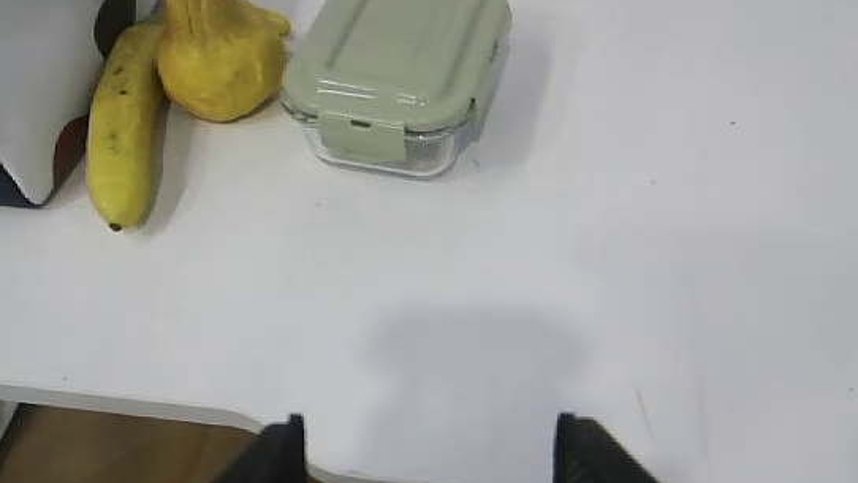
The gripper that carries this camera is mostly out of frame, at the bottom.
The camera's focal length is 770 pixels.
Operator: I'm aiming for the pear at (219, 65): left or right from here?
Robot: Left
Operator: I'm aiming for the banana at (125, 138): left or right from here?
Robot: Left
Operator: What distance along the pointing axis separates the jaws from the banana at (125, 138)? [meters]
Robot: 0.325 m
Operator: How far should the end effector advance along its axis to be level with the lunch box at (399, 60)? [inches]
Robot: 12.9 in
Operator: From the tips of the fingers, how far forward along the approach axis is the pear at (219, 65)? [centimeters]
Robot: 35.8 cm
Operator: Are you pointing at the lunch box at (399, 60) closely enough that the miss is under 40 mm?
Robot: Yes
